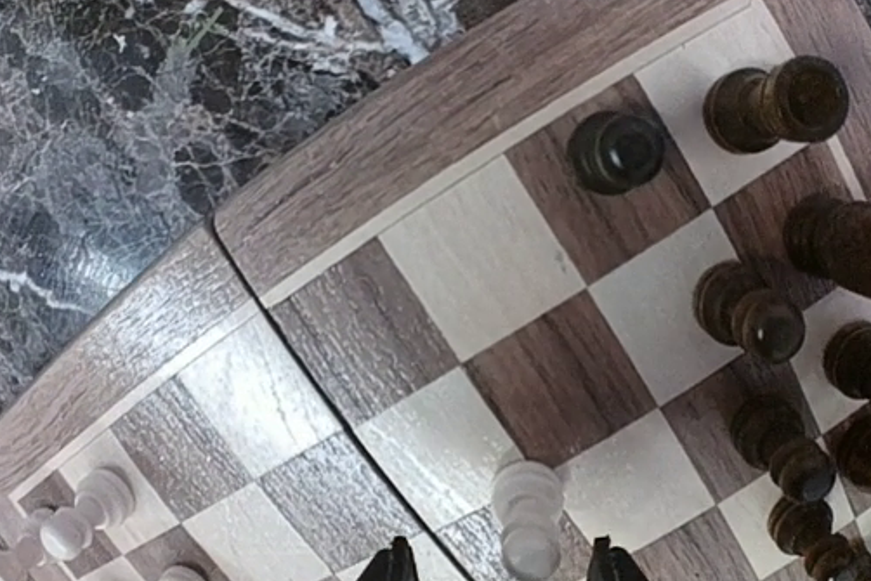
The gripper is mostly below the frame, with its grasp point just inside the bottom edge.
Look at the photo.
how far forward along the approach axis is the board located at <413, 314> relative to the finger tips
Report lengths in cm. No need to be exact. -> 4 centimeters
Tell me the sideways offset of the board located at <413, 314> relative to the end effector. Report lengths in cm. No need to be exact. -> left by 2 centimeters
